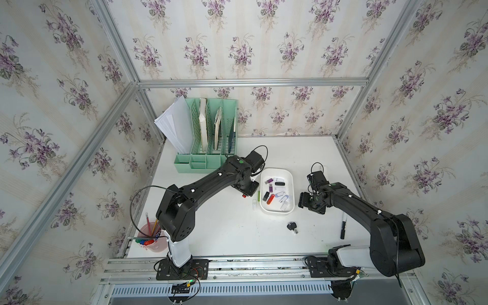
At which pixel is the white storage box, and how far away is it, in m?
(277, 192), 0.963 m
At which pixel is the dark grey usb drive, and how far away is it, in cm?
(266, 194), 95.5 cm
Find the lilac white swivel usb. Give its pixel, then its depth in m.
(277, 195), 0.956 m
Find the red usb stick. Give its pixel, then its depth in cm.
(269, 201), 93.6 cm
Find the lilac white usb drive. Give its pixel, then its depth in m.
(282, 200), 0.931 m
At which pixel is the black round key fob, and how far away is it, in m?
(292, 226), 0.832 m
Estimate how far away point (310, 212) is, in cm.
81.6
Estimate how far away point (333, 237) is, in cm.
83.3
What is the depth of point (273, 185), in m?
0.999
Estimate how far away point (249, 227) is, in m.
0.860
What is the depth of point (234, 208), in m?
0.917
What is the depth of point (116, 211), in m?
0.828
